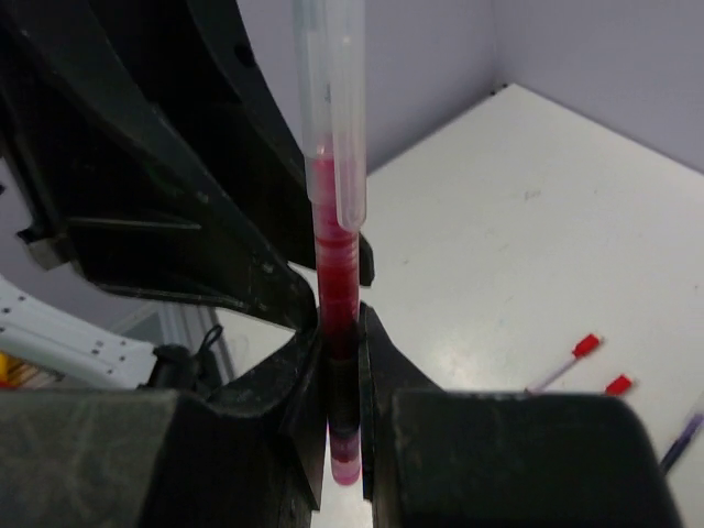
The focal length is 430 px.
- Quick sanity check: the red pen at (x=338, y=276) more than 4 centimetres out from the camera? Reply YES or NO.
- YES
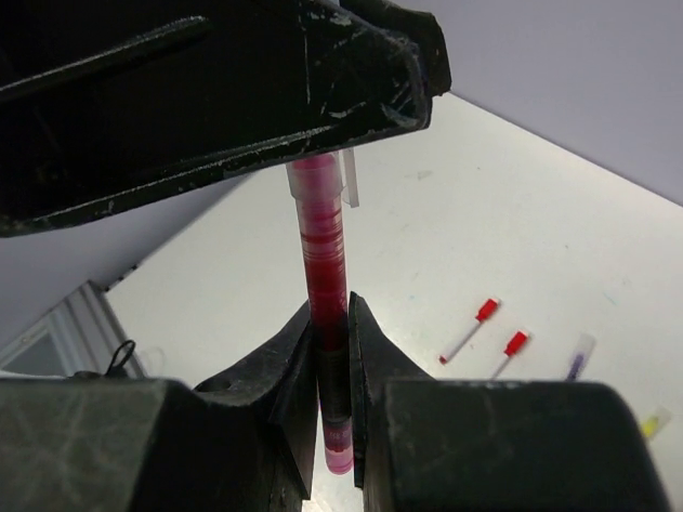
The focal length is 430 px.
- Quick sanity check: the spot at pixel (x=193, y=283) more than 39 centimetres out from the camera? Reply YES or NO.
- YES
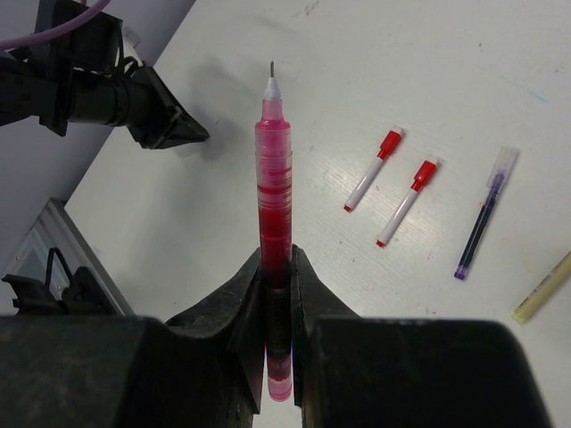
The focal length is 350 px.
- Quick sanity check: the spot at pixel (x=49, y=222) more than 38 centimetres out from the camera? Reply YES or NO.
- YES
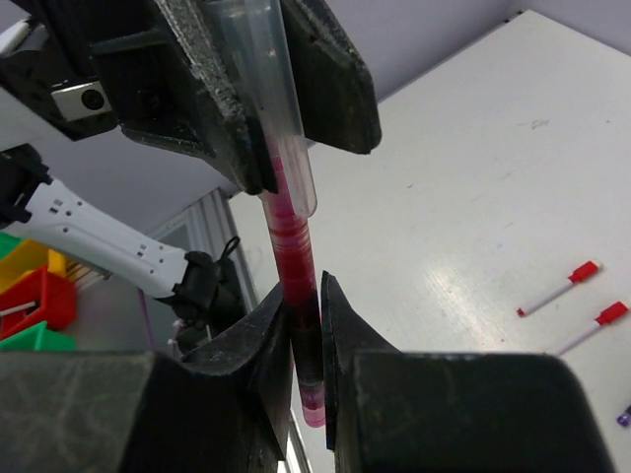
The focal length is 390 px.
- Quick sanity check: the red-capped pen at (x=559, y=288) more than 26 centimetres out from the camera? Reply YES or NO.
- YES
